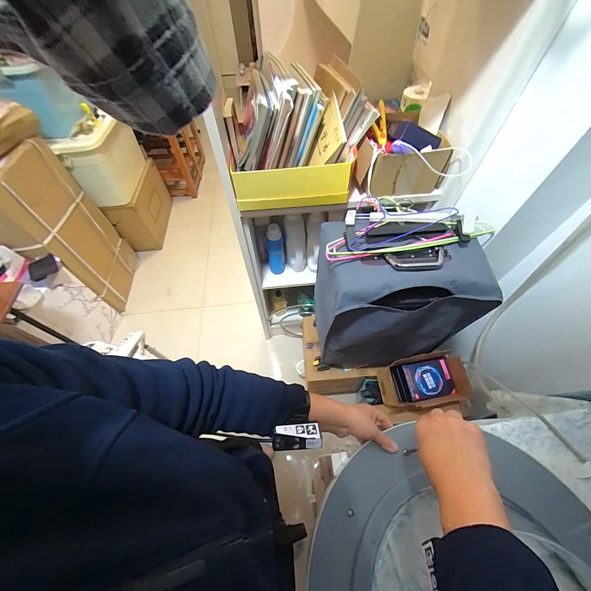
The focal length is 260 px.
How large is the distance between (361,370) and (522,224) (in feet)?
2.261

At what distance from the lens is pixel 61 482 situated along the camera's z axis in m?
0.160

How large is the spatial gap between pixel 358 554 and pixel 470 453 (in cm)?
24.3

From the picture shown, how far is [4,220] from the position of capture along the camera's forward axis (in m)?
0.918

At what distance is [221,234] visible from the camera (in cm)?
191.6

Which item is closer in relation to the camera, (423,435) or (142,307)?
(423,435)

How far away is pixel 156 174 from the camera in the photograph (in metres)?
1.809

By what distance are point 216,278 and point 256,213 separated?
3.598ft

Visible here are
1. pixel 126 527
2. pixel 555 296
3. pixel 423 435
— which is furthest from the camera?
pixel 555 296

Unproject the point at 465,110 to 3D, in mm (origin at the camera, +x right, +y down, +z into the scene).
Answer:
(423, -462, 639)

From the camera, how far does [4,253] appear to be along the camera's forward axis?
1.004 meters

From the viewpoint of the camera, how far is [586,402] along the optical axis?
1.744ft

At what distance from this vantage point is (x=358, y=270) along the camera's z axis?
0.609 metres

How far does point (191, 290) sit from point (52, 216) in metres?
0.758

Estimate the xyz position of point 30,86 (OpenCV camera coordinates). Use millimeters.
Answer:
(-1046, -827, 1013)

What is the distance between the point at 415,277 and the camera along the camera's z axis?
0.569m

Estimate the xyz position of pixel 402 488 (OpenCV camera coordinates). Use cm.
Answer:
(17.1, 30.7, 40.9)

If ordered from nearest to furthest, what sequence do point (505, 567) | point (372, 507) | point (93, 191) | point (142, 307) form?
point (505, 567), point (372, 507), point (93, 191), point (142, 307)

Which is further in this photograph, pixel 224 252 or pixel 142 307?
pixel 224 252

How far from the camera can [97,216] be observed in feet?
4.531

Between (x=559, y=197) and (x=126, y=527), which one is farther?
(x=559, y=197)

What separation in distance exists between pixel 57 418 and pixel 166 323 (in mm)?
1510

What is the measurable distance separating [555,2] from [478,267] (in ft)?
1.518
